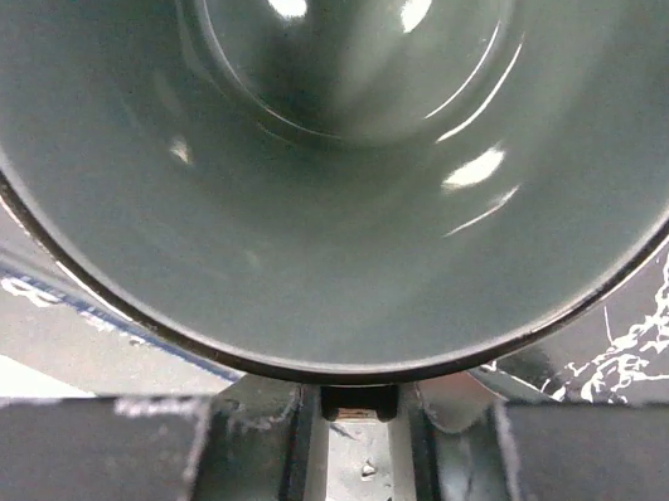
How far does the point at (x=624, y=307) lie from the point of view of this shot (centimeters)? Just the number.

26.0

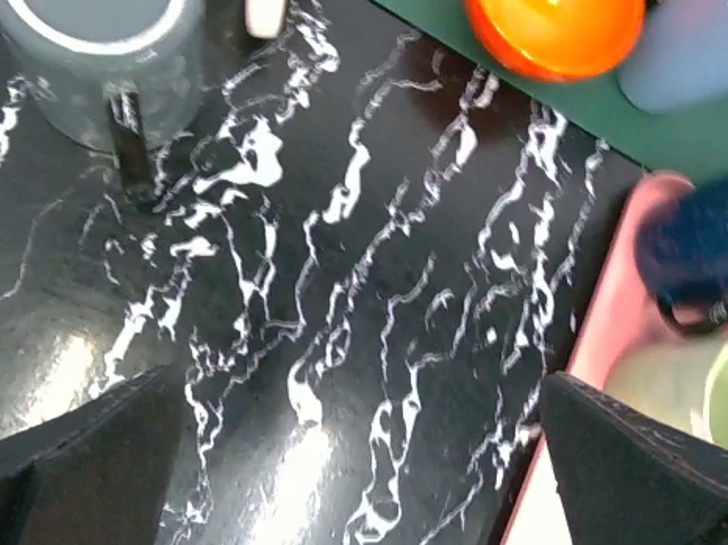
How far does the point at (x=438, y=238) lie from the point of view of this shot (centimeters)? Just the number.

37.3

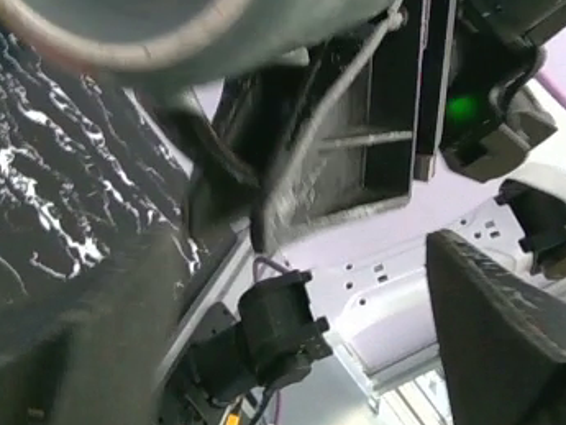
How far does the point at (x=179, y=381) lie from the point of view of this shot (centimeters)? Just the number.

60.3

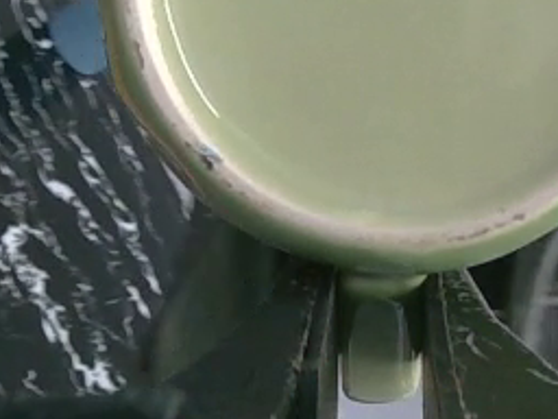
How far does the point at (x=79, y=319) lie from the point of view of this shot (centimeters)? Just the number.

63.0

